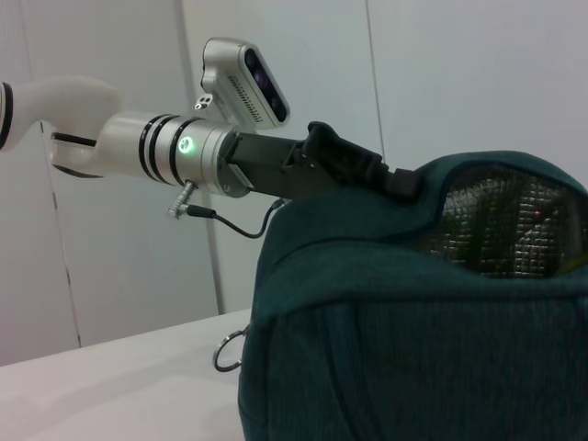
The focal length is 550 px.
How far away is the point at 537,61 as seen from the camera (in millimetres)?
523

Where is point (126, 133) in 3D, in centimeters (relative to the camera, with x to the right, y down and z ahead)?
(-14.4, -7.4, 46.3)

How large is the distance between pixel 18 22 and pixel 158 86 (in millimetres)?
332

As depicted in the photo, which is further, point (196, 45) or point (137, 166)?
point (196, 45)

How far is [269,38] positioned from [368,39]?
28.9cm

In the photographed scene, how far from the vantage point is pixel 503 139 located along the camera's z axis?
1.878 ft

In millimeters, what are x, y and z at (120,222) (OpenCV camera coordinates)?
(-447, 1, 1389)

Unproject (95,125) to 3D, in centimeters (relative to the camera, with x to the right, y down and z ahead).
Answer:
(-18.2, -8.6, 49.6)

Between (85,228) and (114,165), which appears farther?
(85,228)

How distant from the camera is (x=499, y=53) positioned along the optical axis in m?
0.557

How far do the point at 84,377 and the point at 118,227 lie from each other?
0.790 meters

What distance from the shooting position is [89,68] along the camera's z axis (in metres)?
1.341

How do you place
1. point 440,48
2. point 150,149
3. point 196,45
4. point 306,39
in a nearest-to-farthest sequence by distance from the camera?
point 150,149
point 440,48
point 306,39
point 196,45

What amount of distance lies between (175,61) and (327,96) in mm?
706

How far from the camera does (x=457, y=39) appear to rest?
60.3 cm

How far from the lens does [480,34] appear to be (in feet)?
1.883

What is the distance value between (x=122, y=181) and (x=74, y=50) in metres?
0.323

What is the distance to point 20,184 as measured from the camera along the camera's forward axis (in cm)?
129.1

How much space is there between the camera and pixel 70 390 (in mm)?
604

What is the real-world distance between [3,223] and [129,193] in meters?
0.284

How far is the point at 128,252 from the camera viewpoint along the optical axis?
1401 mm

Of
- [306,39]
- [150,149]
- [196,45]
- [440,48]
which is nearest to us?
[150,149]

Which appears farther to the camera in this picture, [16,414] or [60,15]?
[60,15]
